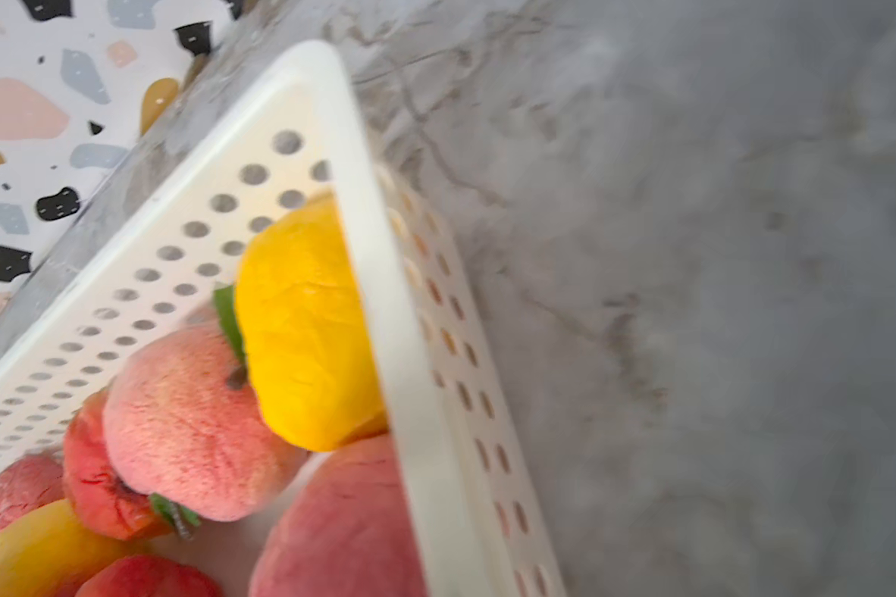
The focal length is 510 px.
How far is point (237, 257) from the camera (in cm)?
18.3
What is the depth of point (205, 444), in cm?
16.0
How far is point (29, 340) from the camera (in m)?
0.201
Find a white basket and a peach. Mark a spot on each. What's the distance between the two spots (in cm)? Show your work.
White basket: at (292, 131), depth ≈ 14.6 cm
Peach: at (196, 449), depth ≈ 16.1 cm
Gap in the image plane ≈ 9.3 cm
Depth gap = 16.1 - 14.6 = 1.5 cm
Total distance = sqrt(gap in the image plane^2 + depth gap^2) = sqrt(9.3^2 + 1.5^2) = 9.4 cm
